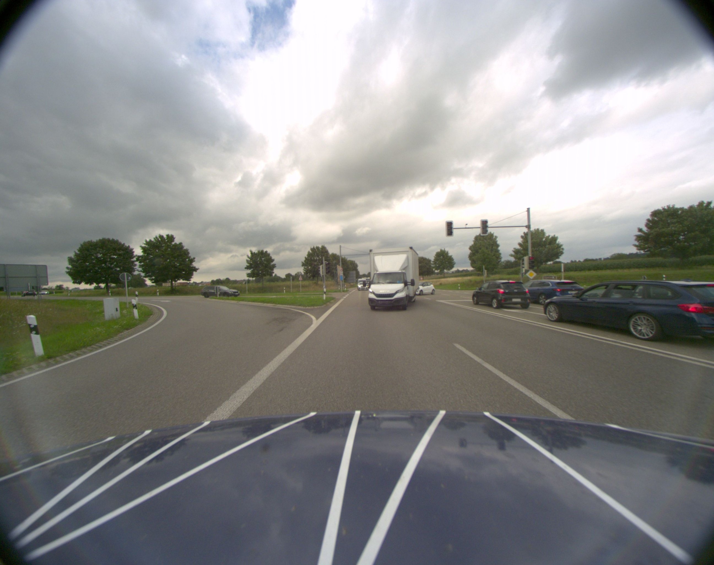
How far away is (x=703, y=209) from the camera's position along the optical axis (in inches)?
1520

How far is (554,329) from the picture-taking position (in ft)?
26.5

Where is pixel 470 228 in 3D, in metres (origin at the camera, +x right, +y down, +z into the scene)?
(9.66, -4.88, 21.62)

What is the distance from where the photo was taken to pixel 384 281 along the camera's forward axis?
612 inches

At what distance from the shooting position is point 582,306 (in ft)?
25.0

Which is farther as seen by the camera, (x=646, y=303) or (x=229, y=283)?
(x=229, y=283)

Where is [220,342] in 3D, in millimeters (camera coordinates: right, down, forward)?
(-4225, 1734, 7669)

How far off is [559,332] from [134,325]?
16264 millimetres

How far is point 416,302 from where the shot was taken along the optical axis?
62.6 feet

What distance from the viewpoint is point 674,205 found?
128ft

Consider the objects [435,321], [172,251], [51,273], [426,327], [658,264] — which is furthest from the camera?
[658,264]

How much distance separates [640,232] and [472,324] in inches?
2217

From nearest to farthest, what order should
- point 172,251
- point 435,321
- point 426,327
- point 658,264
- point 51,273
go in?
point 426,327
point 435,321
point 51,273
point 172,251
point 658,264

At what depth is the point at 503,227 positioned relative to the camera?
21500 millimetres

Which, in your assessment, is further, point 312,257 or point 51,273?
point 312,257

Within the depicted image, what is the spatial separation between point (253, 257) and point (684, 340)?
53053 millimetres

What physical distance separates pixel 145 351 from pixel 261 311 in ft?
28.5

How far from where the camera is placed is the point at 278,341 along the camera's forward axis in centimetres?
738

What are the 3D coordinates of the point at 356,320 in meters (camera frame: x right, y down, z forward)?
(-0.10, 1.52, 11.03)

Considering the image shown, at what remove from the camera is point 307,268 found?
209 ft

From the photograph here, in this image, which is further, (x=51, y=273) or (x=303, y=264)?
(x=303, y=264)

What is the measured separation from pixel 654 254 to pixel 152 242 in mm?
87088

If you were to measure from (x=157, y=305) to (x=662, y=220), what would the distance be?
68.6 meters
